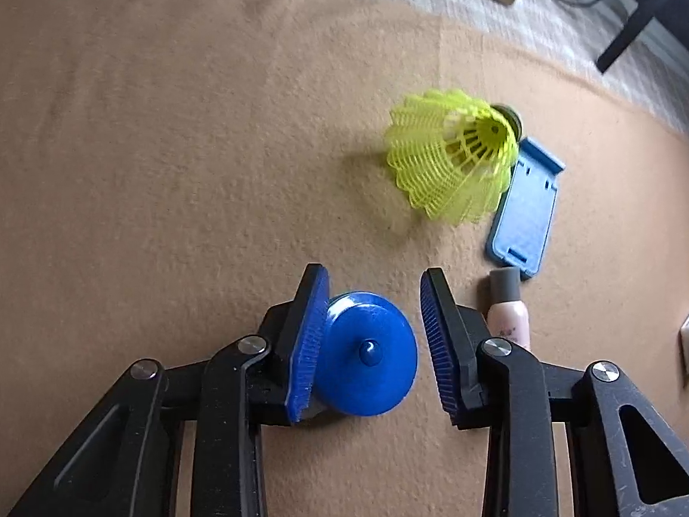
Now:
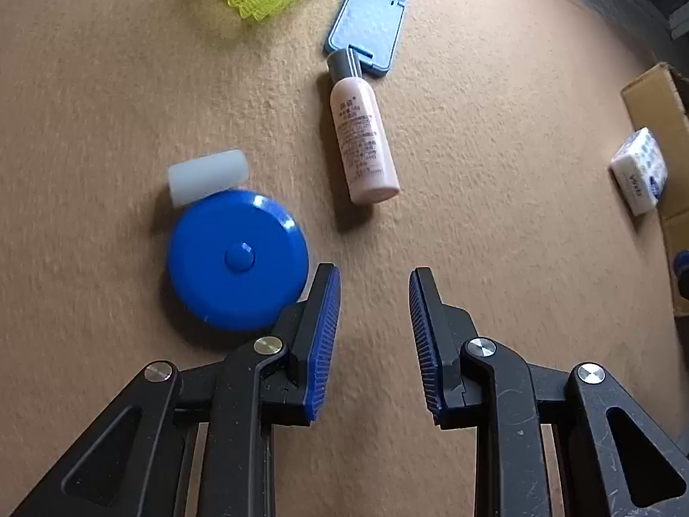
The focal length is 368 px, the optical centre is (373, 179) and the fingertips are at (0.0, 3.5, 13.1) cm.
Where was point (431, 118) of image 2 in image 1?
[559, 317]
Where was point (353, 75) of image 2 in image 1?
[515, 298]
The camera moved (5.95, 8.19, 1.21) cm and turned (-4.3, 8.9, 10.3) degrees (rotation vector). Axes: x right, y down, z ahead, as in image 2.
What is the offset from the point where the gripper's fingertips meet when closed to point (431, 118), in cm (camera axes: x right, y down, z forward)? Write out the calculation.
Same point in image 1: (559, 317)
Lens distortion: too large to triangulate
Estimated depth ≈ 19.6 cm
Right of the camera = (x - centre x) * depth / focal length = (431 - 373) * 19.6 / 368 = 3.1 cm
Down from the camera = (y - centre y) * depth / focal length = (118 - 179) * 19.6 / 368 = -3.2 cm
Offset = (right, down, depth) - fingertips = (3.1, -3.2, 19.6) - (0.0, 3.5, 13.1) = (3.1, -6.7, 6.5) cm
Between the fingers? no
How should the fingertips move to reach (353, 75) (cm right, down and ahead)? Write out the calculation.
Same point in image 1: (515, 298)
Lens distortion: large, but it has little effect on this depth
Corrected for the turn = (515, 298) rotated by (4.3, -8.9, -10.3) degrees = (466, 243)
Disparity in y = 243 - 75 = 168 px
Pixels from centre = 243 - 179 = 64 px
Depth = (focal length * move down - pixels from centre * move ahead) / disparity = (368 * 8.19 - 64 * 1.21) / 168 = (3013.92 - 77.44) / 168 = 2936.48 / 168 = 17.5 cm
Right of the camera = (x - centre x) * depth / focal length = (353 - 373) * 17.5 / 368 = -1.0 cm
Down from the camera = (y - centre y) * depth / focal length = (75 - 179) * 17.5 / 368 = -4.9 cm
Offset = (right, down, depth) - fingertips = (-1.0, -4.9, 17.5) - (0.0, 3.5, 13.1) = (-1.0, -8.4, 4.4) cm
Between the fingers? no
